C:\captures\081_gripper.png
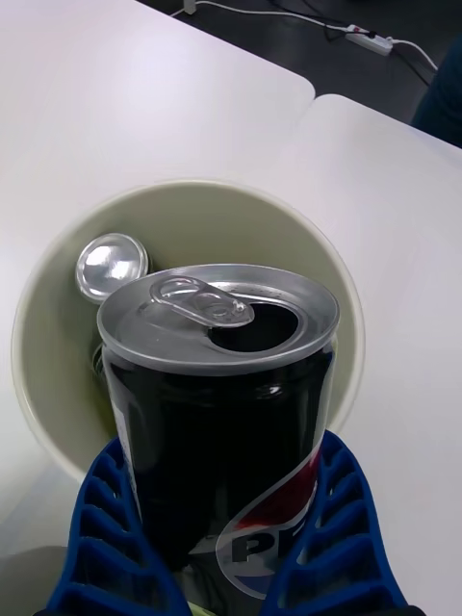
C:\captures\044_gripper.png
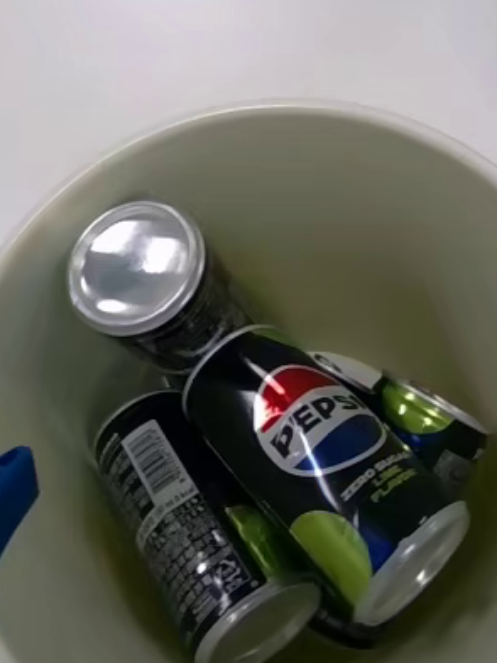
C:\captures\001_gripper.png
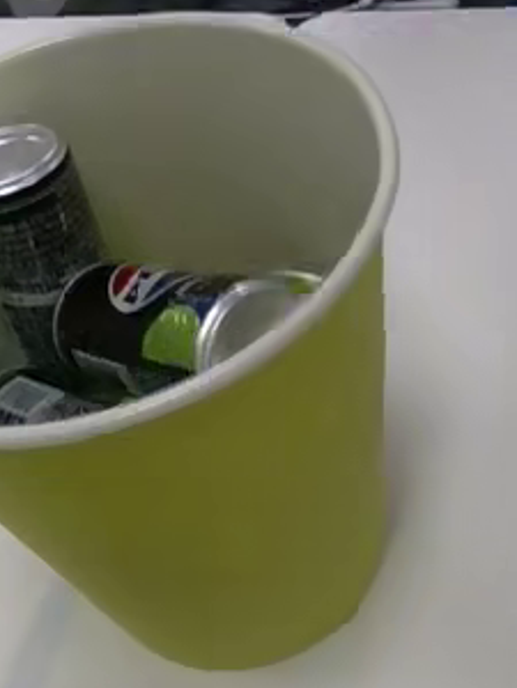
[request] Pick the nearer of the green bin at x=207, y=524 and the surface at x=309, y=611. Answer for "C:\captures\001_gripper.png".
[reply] the green bin at x=207, y=524
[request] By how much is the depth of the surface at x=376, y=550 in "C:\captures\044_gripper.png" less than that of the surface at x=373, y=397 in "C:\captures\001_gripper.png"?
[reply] 126 millimetres
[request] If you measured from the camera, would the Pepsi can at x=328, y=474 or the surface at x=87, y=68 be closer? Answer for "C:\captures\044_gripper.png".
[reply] the Pepsi can at x=328, y=474
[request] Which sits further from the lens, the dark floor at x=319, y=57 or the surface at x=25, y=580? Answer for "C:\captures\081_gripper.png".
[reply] the dark floor at x=319, y=57
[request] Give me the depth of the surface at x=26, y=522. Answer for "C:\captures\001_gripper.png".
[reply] around 299 millimetres
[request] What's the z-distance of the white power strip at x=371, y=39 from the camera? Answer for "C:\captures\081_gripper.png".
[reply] around 1952 millimetres
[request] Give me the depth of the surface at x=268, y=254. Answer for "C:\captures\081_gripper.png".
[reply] around 288 millimetres
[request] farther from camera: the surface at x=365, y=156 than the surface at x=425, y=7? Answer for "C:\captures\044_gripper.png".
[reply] no
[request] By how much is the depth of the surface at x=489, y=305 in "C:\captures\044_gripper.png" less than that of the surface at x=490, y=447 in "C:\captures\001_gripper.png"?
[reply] 235 millimetres
